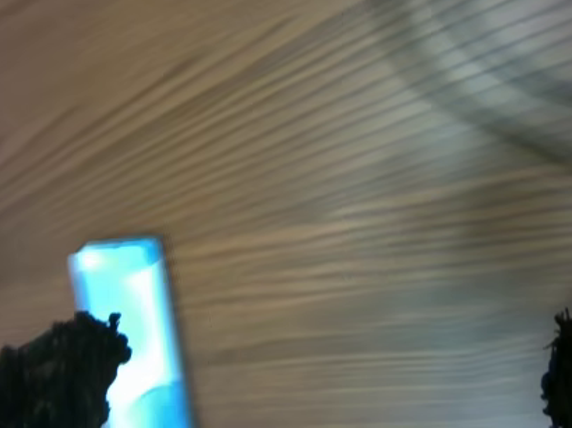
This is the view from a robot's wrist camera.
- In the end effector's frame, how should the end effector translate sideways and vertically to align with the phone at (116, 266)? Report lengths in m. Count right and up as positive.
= [-0.157, -0.119]
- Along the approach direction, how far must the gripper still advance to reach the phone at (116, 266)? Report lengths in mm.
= 188
